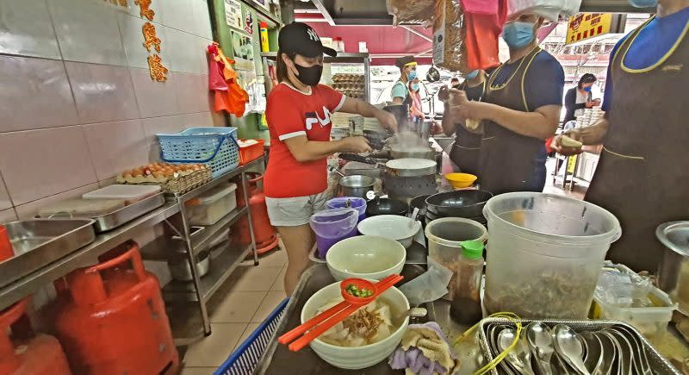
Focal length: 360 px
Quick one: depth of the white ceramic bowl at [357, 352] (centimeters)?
58.4 centimeters

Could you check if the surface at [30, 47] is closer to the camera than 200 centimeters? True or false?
True

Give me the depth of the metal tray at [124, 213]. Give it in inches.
49.6 inches

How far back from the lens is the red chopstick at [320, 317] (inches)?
24.6 inches

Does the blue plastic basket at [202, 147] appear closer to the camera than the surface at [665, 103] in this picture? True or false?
False

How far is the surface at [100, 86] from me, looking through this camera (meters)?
1.488 meters

